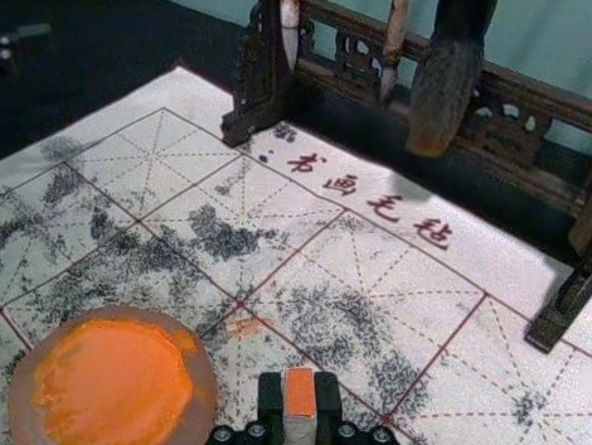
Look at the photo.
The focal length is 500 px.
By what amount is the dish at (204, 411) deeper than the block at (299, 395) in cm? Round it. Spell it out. Eight centimetres.
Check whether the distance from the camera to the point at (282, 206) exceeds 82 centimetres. No.
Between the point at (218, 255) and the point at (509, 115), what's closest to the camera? The point at (509, 115).
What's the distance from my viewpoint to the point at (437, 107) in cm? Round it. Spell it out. Twenty-six centimetres.
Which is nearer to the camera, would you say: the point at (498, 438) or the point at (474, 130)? The point at (498, 438).
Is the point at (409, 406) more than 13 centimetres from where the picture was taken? Yes.
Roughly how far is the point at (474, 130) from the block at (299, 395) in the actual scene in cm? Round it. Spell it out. Twenty centimetres.
